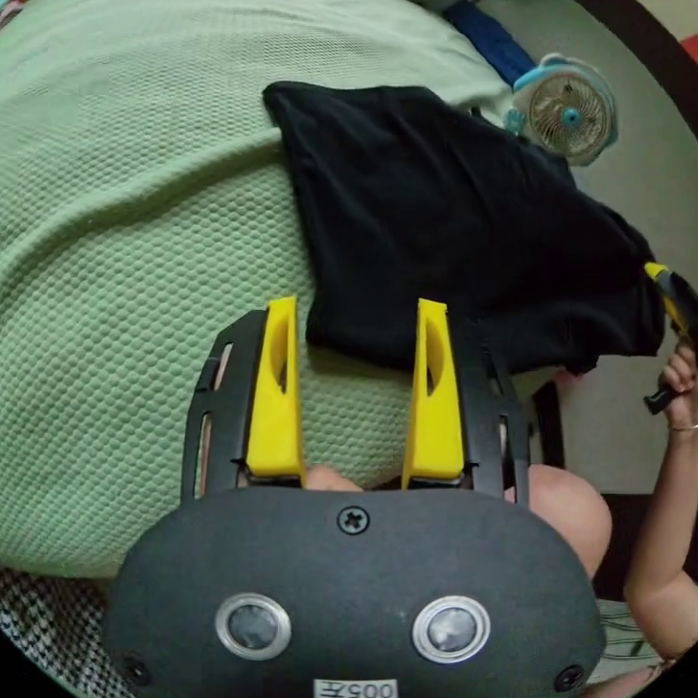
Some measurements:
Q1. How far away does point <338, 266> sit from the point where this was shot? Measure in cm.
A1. Roughly 17.4 centimeters from the viewpoint.

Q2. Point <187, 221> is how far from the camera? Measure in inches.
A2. Looks like 5.5 inches.

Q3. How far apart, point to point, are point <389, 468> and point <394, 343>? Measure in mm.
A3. Roughly 97 millimeters in a straight line.

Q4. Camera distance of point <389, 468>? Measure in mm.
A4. About 197 millimeters from the camera.

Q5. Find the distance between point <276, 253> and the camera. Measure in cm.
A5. Looks like 16.6 centimeters.

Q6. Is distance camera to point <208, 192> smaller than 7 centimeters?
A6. No

